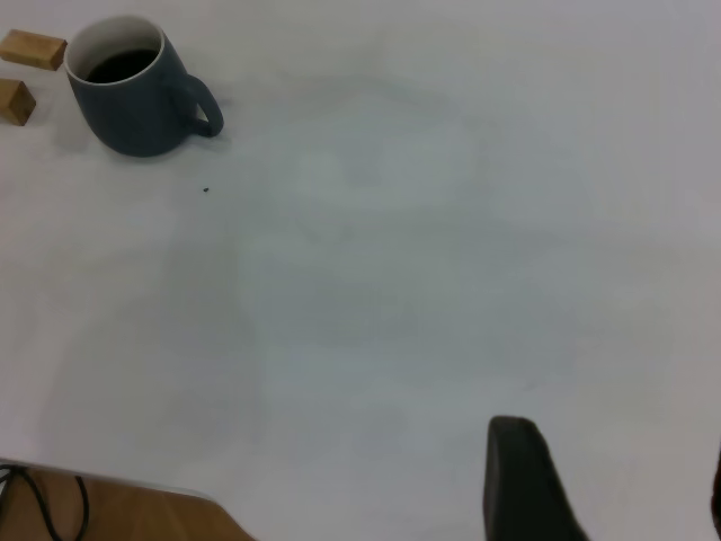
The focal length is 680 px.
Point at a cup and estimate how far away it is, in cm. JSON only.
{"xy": [133, 90], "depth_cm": 55.0}
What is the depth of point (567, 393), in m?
0.490
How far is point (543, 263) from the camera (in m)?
0.546
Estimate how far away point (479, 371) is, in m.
0.501
